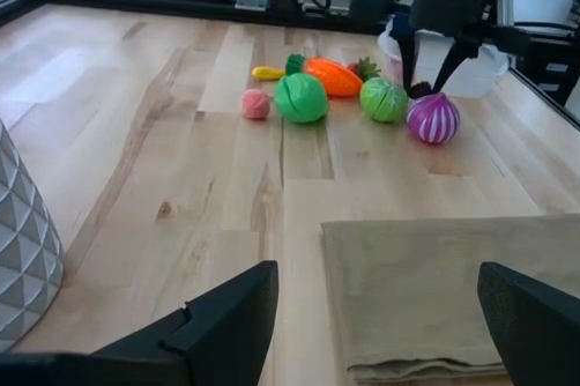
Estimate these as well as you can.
Guess how far the magenta striped onion is from the lens. Tell me briefly.
Estimated at 35.9 cm.
L/R offset to the magenta striped onion from the tips? Tell me briefly.
Close to 7.3 cm to the right.
The green ball at (x=300, y=98): how far in front of the fingers, along the direction the hand points? Tell me briefly.
26.9 cm along the approach axis.
how to center the jaws on the green ball at (x=300, y=98)? left or right, up or down, how much
Tell me briefly.
Roughly 5.4 cm to the left and 3.5 cm up.
Is the cloth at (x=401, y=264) less than 10 cm from the gripper's fingertips?
Nope.
wrist view, fingers at the magenta striped onion, up or down? Tell me briefly.
Direction: up.
